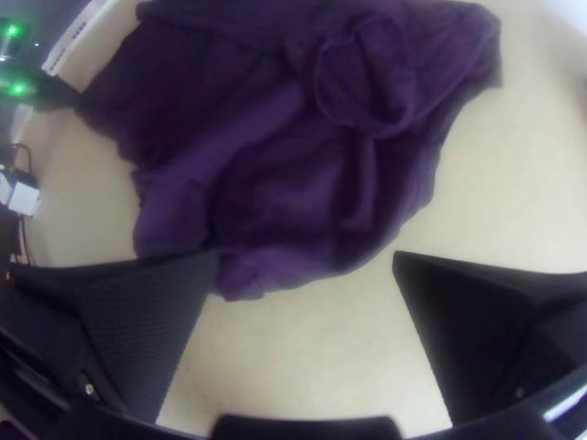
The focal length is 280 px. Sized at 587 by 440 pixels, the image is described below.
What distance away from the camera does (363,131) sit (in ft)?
0.660

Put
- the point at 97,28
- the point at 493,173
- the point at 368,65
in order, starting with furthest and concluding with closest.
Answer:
the point at 97,28 → the point at 368,65 → the point at 493,173

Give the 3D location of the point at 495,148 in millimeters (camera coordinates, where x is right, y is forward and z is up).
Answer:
(173, 189, 56)

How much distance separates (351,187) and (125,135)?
27.4 cm

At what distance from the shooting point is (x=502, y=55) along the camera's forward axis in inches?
7.72

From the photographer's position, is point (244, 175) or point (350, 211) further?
point (244, 175)

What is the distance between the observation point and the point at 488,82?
0.623 feet

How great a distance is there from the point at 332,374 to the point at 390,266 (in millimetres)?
97

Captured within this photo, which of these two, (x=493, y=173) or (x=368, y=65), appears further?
(x=368, y=65)

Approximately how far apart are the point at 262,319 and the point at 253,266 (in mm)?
50

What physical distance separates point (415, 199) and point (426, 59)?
13.2cm

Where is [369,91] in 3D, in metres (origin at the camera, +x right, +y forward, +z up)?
(0.062, 0.206, 0.104)

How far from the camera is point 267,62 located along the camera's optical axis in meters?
0.247

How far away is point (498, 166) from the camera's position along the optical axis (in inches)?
7.35

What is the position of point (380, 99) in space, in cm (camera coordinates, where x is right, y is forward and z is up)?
(6.9, 20.0, 9.5)

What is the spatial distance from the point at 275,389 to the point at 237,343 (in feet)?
0.169

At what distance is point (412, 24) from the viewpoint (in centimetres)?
19.6

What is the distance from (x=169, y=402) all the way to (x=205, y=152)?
0.841 feet

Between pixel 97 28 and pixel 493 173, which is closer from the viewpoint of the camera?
pixel 493 173

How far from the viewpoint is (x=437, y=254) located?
0.192 metres

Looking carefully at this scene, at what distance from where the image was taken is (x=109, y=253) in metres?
0.275

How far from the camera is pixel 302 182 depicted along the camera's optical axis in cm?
20.7

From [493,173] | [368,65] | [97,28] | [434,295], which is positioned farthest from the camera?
[97,28]
